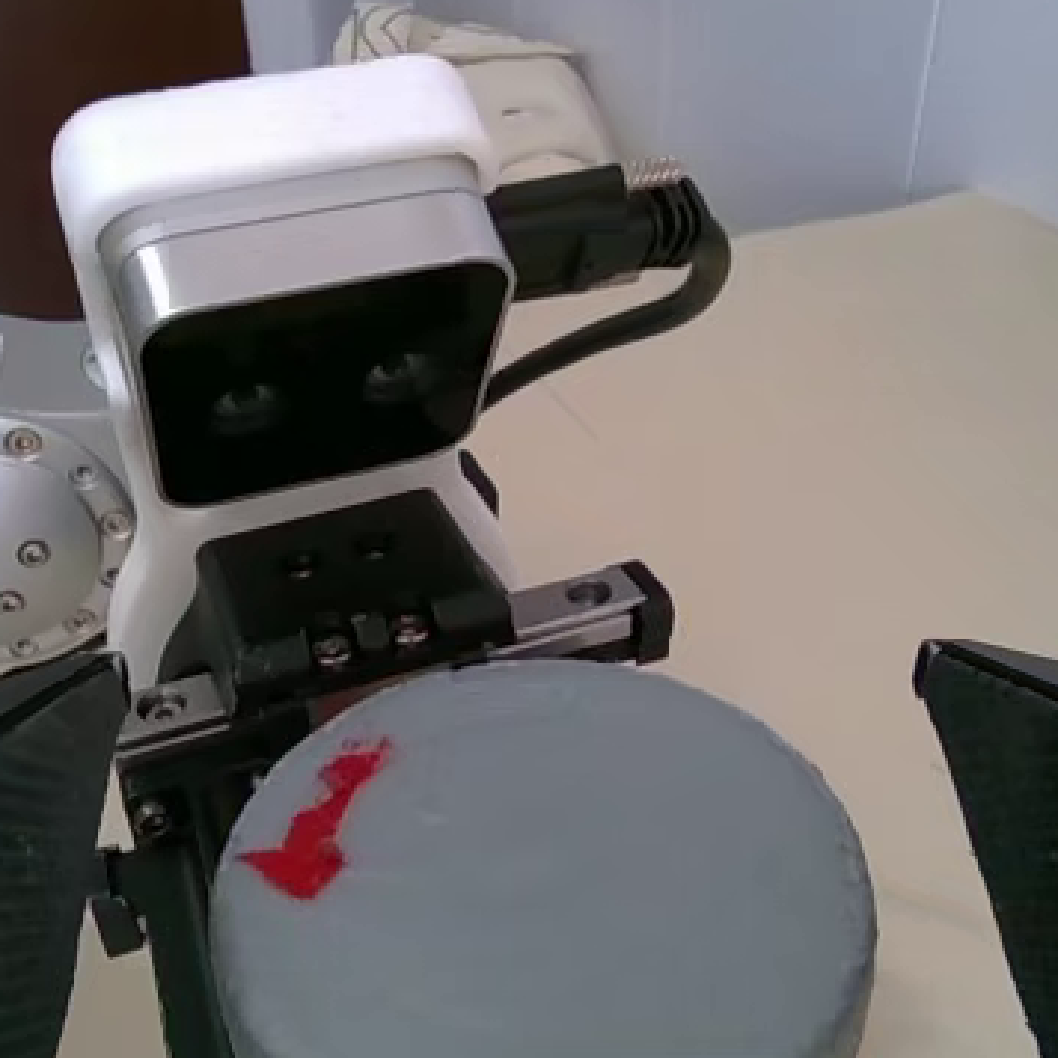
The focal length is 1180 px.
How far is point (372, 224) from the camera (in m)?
0.121
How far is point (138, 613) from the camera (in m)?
0.165
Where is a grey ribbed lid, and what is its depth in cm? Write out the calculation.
Position in the image: (557, 1014)
Endpoints: (215, 953), (872, 953)
Span in pixels = 872 - 215 = 657 px
True span ≈ 4.5 cm
Distance = focal length * true span / span in pixels = 1180 * 4.5 / 657 = 8.1 cm
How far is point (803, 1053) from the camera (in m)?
0.072
